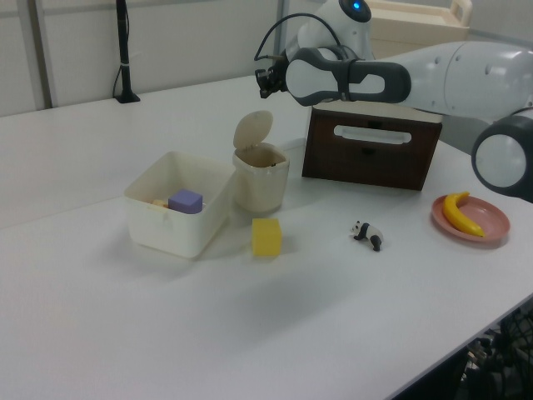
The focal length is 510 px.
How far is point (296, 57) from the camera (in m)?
0.895
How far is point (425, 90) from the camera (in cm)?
75.5
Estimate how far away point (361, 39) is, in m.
0.913
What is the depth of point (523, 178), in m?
0.619
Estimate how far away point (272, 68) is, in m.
1.102
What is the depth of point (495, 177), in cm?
64.0
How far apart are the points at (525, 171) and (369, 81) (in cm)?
28.1
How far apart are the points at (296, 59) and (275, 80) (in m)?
0.237
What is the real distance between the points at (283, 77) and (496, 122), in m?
0.532
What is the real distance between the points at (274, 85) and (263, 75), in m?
0.040
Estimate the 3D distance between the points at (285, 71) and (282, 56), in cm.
3.1
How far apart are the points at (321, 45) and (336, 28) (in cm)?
5.0
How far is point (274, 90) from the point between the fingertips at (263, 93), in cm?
4.6
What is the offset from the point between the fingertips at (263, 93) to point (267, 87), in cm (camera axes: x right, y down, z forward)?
1.0, -0.4, -4.7
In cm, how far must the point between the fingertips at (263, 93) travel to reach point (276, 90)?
4.9
